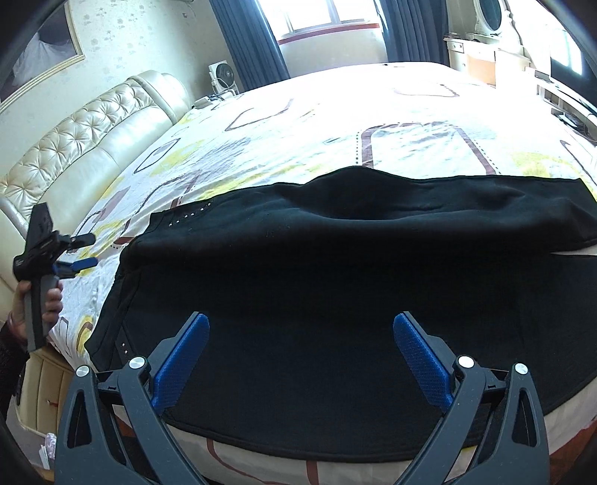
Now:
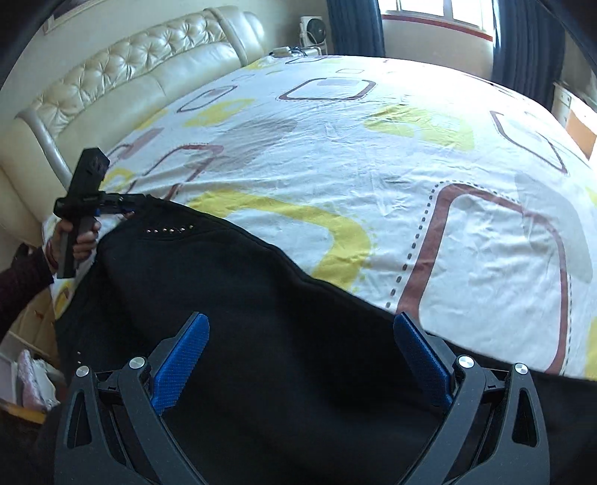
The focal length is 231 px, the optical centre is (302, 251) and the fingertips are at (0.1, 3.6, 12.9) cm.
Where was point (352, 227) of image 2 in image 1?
[316, 165]
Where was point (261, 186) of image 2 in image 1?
[248, 171]
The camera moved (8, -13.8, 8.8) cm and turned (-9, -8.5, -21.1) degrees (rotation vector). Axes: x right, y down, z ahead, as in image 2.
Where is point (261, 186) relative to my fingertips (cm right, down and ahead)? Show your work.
Match in image 1: (248, 171)
Lens distortion: too large to triangulate
Depth by eye ≈ 29.2 cm
Right of the camera ≈ -5.4 cm
Down from the camera ≈ -8.6 cm
From the fingertips = (right, down, depth) - fingertips = (-5.4, -8.6, 29.2) - (0.1, 3.6, 12.9) = (-5.5, -12.2, 16.3) cm
Would the fingertips close on that exact spot? no
